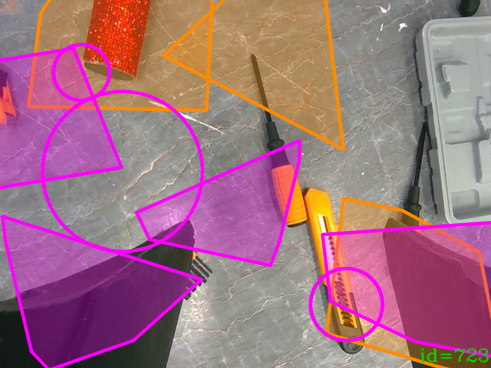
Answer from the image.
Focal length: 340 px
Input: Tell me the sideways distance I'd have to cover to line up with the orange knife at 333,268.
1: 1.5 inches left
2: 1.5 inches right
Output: 2
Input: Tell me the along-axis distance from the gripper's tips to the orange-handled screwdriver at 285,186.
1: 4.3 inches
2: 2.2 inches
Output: 1
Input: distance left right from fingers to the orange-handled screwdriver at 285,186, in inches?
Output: 0.2 inches left
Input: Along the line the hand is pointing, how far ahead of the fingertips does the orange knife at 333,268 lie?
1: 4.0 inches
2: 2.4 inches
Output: 2
